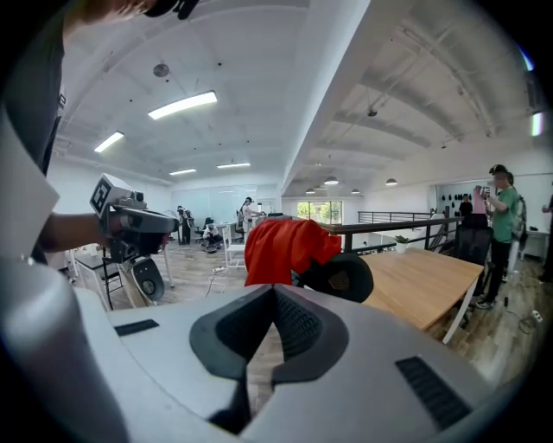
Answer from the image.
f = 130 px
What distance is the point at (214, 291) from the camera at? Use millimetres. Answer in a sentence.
Looking through the camera, the point at (214, 291) is about 1828 millimetres away.
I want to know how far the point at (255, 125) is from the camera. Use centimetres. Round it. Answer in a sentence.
Seen from the camera, the point at (255, 125) lies at a depth of 348 centimetres.
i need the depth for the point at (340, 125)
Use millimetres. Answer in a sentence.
The camera sees the point at (340, 125) at a depth of 3285 millimetres.
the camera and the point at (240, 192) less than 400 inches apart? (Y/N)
Y
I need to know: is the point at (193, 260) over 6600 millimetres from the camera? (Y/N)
N
